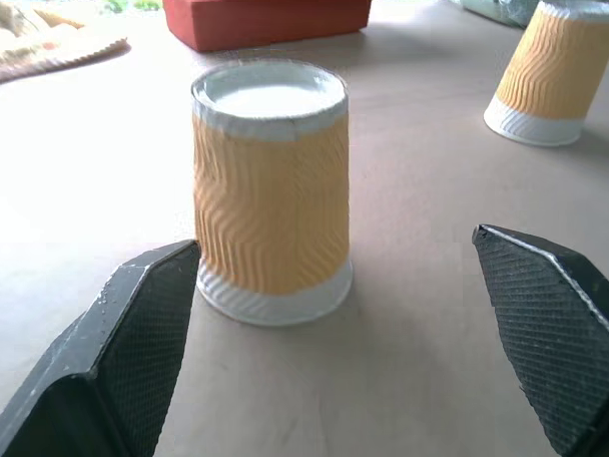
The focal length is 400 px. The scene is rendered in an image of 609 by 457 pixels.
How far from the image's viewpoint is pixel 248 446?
4.65 inches

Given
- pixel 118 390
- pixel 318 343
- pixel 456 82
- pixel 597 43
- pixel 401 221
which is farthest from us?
pixel 456 82

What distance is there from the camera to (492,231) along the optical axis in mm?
90

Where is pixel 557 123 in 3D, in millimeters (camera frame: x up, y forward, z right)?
(74, 275, 178)

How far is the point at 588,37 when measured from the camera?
24.2cm

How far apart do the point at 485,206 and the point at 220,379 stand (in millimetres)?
171

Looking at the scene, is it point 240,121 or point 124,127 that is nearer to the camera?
point 240,121

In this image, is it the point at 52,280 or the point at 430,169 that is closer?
the point at 52,280

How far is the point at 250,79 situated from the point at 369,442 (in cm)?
13.0

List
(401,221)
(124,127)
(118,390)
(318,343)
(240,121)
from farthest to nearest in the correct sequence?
1. (124,127)
2. (401,221)
3. (318,343)
4. (240,121)
5. (118,390)

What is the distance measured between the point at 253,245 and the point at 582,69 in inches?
9.94

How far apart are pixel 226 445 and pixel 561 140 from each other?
297 mm

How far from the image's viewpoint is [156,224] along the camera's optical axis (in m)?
0.20

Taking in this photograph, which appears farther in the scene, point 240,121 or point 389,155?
point 389,155

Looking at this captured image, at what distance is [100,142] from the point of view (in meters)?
0.28

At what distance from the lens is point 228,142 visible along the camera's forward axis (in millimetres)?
123

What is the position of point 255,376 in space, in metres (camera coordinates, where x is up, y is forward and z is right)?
(-0.051, 0.137, -0.017)

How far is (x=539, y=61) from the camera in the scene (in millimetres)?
261

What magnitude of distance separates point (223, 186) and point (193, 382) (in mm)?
67

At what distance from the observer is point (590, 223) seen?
21.5 centimetres

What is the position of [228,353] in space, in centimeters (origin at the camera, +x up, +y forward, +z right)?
(-4.5, 14.4, -2.8)

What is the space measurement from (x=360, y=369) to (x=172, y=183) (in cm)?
15.7

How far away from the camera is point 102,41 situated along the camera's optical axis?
1.297 feet
